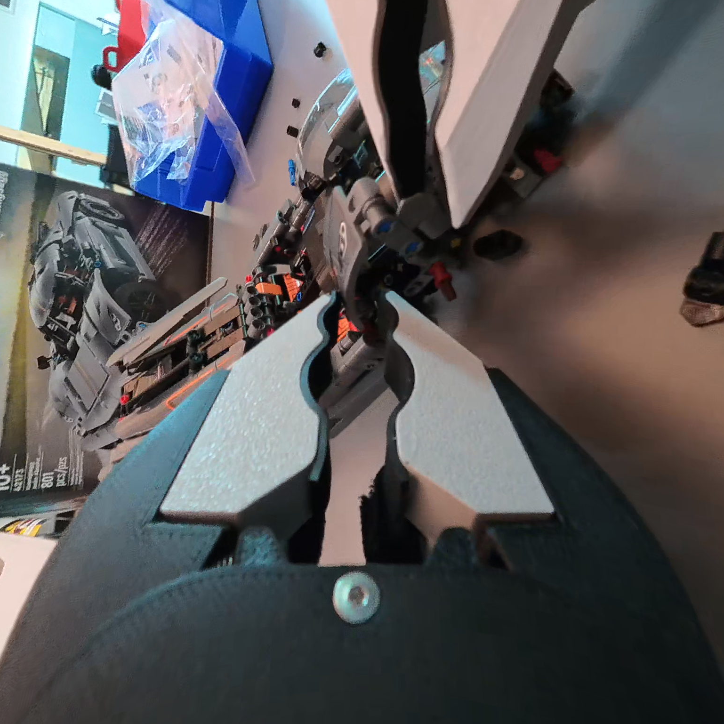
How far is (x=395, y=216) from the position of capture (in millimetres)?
103

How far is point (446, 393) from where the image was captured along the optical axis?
0.088m

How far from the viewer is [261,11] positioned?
15.87 inches

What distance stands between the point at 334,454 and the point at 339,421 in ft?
0.143

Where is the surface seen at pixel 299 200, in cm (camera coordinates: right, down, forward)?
(-3.3, -8.6, 19.4)

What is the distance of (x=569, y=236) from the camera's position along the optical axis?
12.1 centimetres

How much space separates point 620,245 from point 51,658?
0.483 ft

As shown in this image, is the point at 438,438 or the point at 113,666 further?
the point at 438,438

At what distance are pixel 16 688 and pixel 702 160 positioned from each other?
0.163m

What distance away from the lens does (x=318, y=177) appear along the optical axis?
170mm

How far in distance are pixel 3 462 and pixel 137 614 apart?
52.4cm

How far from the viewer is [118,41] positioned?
1.920 metres

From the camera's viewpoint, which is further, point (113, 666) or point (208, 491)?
point (208, 491)

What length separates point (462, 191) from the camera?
9.2 cm

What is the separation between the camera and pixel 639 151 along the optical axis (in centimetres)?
10.5

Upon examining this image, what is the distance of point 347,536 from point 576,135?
0.213 meters

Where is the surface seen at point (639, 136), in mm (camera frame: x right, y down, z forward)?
(80, -65, 105)

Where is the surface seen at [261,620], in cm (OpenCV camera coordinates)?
(-1.2, 3.2, 5.0)

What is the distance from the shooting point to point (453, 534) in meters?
0.062

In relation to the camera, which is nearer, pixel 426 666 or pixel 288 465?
pixel 426 666

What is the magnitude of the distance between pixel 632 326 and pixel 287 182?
290 millimetres
